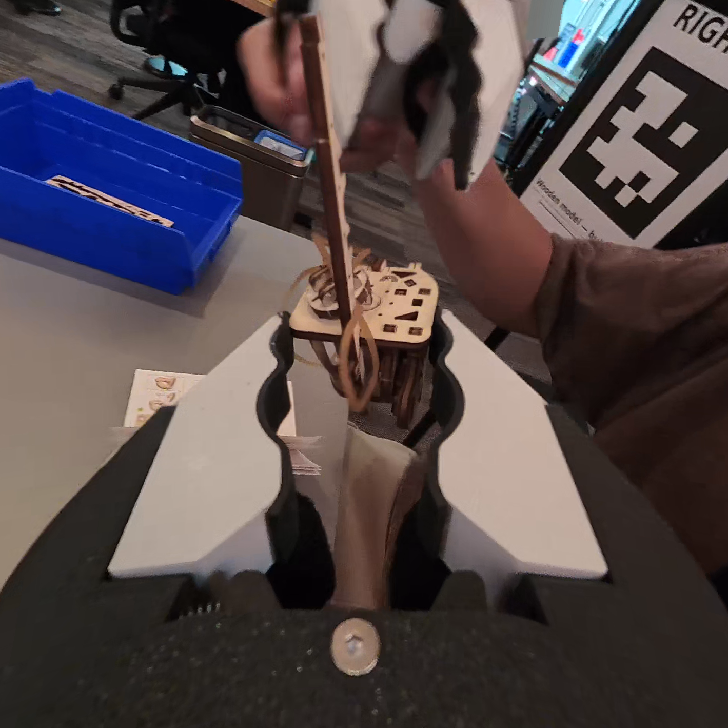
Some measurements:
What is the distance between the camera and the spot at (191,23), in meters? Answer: Around 1.610 meters.
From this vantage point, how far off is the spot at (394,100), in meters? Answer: Around 0.204 meters.
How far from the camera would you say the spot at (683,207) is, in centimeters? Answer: Around 45.1 centimeters.
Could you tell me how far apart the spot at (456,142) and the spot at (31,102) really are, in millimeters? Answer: Around 674 millimeters.
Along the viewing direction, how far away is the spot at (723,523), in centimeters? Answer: Around 28.7 centimeters.
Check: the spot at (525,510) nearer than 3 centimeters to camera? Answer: No.
